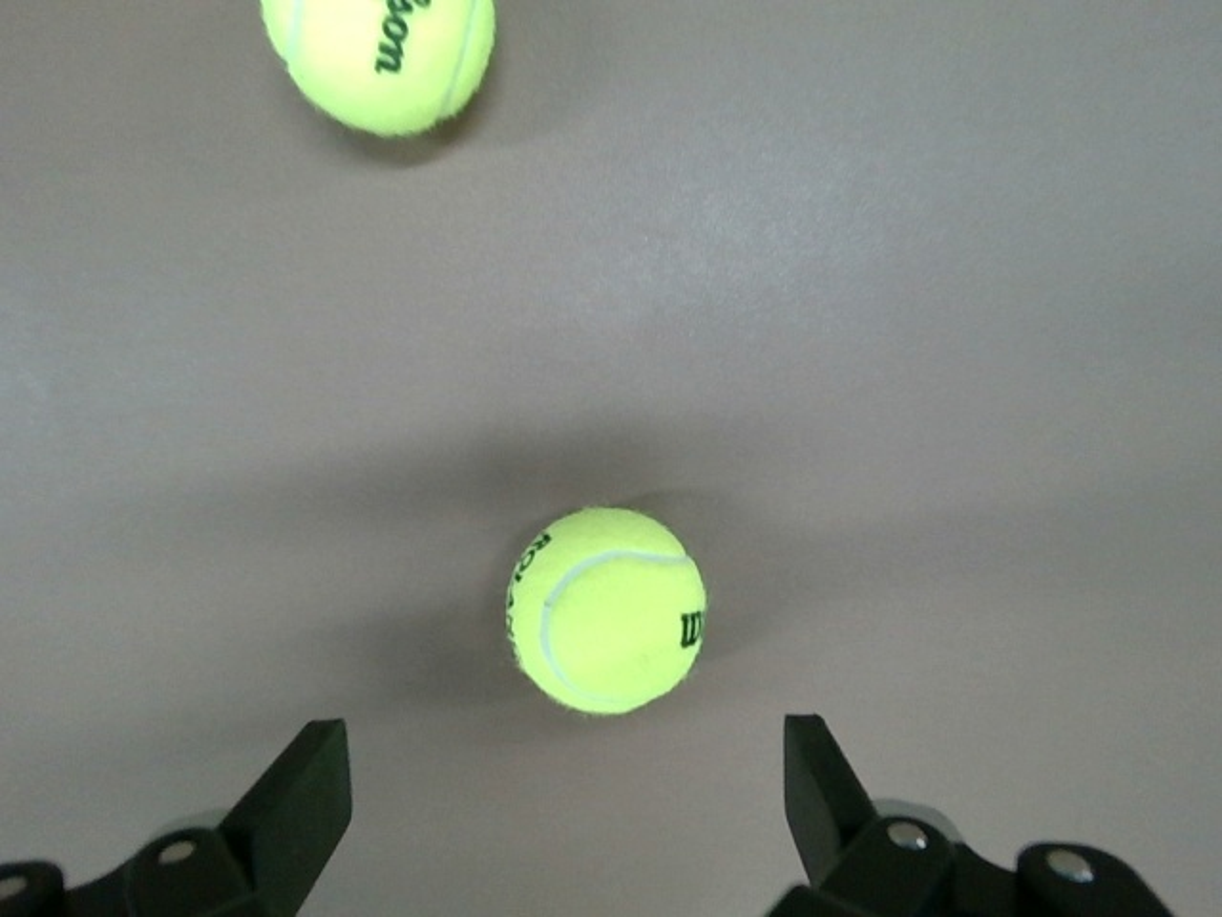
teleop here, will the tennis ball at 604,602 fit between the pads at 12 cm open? yes
